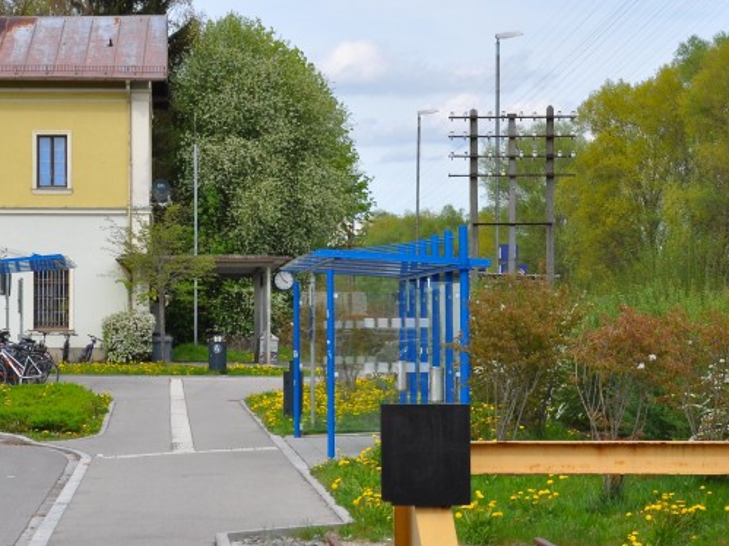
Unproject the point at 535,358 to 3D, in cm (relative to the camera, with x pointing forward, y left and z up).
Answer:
(2073, -201, -100)

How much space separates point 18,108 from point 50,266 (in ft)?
17.7

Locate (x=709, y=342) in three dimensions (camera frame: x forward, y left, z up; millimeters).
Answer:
(17495, -3392, -679)

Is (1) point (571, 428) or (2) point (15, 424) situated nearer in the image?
(1) point (571, 428)

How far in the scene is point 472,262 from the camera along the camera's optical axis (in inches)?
733

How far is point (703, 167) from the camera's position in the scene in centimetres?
5852

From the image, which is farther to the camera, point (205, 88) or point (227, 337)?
point (205, 88)

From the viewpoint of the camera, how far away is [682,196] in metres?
58.0

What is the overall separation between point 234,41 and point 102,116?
18068 mm

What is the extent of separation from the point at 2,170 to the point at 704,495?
37.1 m

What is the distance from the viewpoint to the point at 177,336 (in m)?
58.6

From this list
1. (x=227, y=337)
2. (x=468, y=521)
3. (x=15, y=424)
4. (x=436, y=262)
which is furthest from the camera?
(x=227, y=337)

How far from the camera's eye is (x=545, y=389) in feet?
70.9

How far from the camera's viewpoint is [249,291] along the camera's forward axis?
196ft

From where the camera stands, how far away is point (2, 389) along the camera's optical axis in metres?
31.9

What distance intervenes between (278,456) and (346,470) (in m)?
3.39

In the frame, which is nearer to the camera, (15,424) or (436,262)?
(436,262)

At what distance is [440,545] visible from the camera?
8262mm

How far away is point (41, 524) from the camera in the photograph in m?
15.8

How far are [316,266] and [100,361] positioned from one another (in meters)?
27.5

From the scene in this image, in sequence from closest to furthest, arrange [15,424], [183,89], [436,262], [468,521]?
[468,521], [436,262], [15,424], [183,89]

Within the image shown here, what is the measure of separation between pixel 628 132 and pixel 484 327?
46397 millimetres

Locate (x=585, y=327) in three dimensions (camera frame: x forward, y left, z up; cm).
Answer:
(2058, -257, -63)
